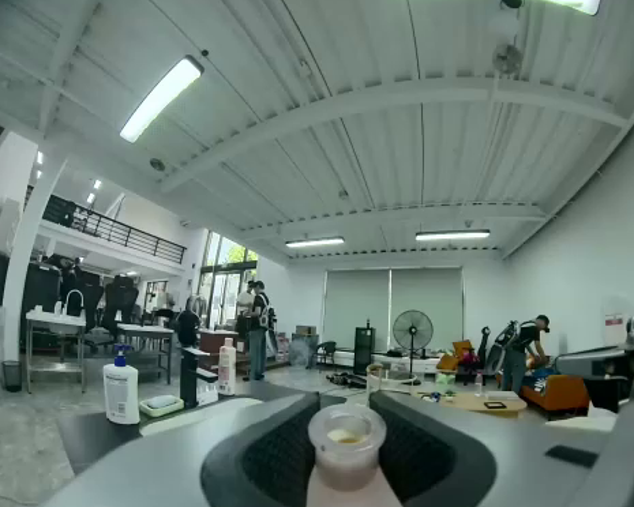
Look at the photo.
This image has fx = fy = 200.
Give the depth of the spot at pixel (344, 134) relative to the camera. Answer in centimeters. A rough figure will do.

209 cm

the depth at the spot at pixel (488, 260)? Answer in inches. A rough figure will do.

144 in

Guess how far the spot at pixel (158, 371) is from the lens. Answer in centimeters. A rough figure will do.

228 cm

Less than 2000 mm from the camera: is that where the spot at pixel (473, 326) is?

no

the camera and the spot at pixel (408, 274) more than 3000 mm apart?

yes

